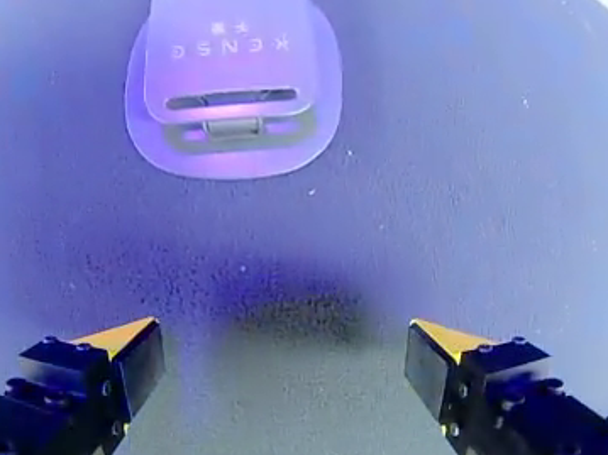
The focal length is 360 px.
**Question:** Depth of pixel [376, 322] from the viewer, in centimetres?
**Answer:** 12.8 cm

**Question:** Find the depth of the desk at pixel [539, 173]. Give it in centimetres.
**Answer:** 13.9 cm

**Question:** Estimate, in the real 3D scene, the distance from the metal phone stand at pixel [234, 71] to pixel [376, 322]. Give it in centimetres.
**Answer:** 10.1 cm

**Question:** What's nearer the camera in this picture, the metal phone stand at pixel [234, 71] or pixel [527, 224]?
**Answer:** The metal phone stand at pixel [234, 71]

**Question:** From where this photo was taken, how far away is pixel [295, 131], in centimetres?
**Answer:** 12.7 cm

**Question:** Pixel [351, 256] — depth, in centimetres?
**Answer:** 12.8 cm

